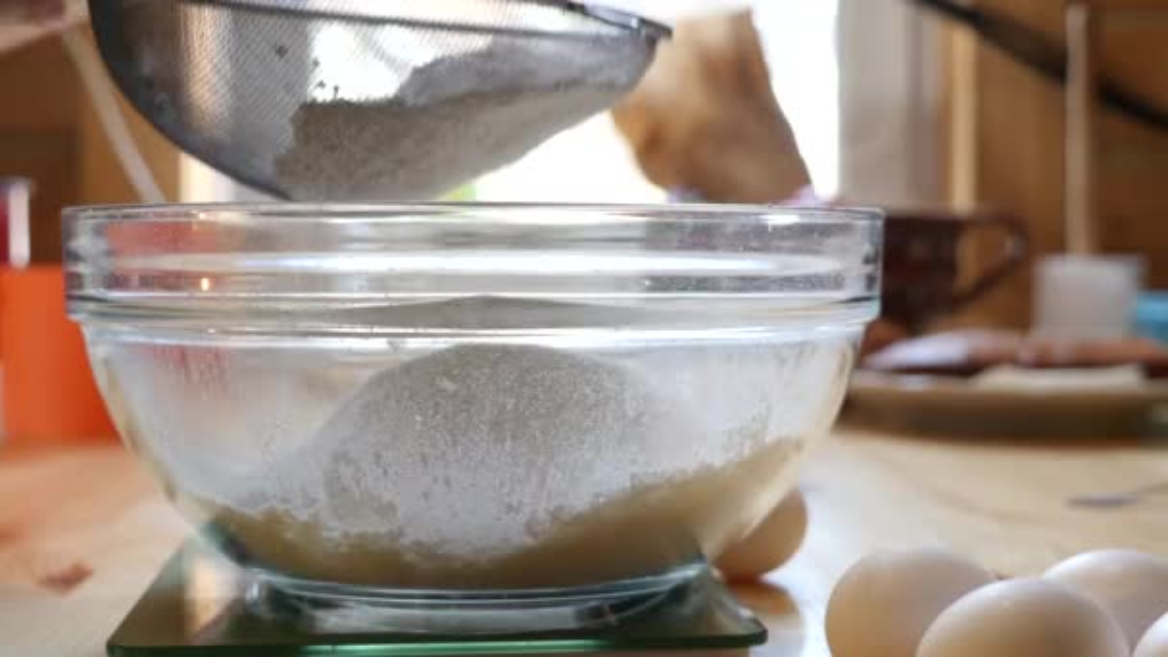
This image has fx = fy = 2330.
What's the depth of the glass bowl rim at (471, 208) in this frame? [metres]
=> Around 0.605 m.
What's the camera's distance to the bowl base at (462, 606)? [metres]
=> Around 0.631 m.
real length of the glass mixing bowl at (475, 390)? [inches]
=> My estimate is 7.9 in.
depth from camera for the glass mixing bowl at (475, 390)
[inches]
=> 24.1 in from the camera.
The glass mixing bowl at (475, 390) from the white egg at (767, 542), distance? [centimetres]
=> Close to 16.2 cm.
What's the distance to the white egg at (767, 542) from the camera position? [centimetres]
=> 73.9 cm.
